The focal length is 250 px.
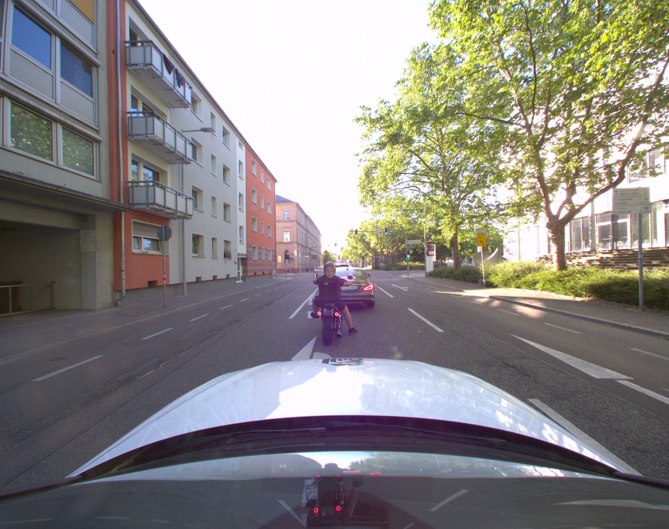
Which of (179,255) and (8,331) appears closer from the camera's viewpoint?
(8,331)

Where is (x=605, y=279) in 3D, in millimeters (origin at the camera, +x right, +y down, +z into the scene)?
(9209, 576, 8655)

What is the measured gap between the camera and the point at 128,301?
33.4 ft

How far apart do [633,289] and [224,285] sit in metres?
20.4

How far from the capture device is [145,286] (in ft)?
35.3

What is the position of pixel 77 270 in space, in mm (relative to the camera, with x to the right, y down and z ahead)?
(-9441, 259, 9046)

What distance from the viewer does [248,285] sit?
19.5 metres

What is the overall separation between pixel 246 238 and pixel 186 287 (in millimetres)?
9244

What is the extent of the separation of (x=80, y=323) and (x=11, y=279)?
4.99 m

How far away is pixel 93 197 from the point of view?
25.7ft

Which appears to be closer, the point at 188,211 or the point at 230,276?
the point at 188,211

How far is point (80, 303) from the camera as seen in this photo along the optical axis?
29.7 ft

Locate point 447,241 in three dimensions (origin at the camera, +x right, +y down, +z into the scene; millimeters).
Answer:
(9223, -1799, 21286)

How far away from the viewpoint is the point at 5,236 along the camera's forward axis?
9098 millimetres

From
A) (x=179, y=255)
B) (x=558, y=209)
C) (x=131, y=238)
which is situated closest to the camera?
(x=131, y=238)

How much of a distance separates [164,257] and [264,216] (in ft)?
53.8

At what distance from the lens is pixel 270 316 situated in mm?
7696

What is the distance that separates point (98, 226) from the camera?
8953mm

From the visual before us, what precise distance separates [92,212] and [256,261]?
627 inches

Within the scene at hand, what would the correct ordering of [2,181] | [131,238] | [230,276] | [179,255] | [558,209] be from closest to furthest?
[2,181] < [131,238] < [558,209] < [179,255] < [230,276]

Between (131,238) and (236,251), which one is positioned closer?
(131,238)

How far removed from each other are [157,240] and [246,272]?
10.4m

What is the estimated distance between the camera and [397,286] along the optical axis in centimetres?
1726
